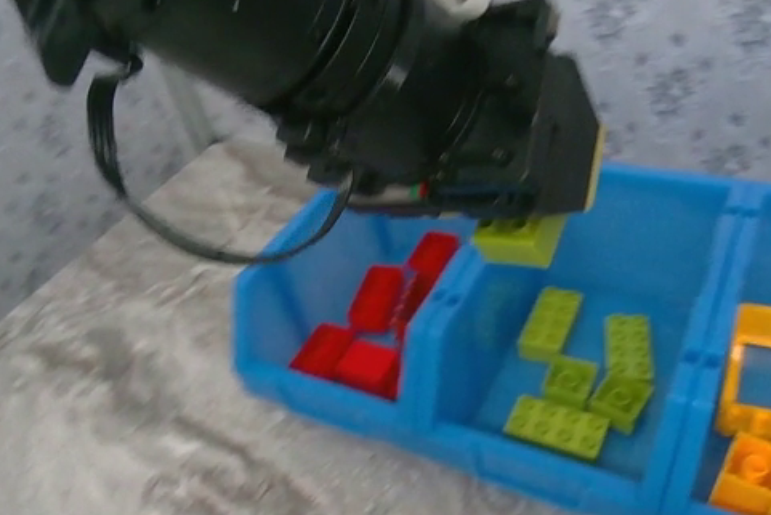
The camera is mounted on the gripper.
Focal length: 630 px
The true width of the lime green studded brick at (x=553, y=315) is 3.2 centimeters.
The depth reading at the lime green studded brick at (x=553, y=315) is 49.2 centimeters.
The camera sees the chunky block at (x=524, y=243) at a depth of 25.9 centimeters.
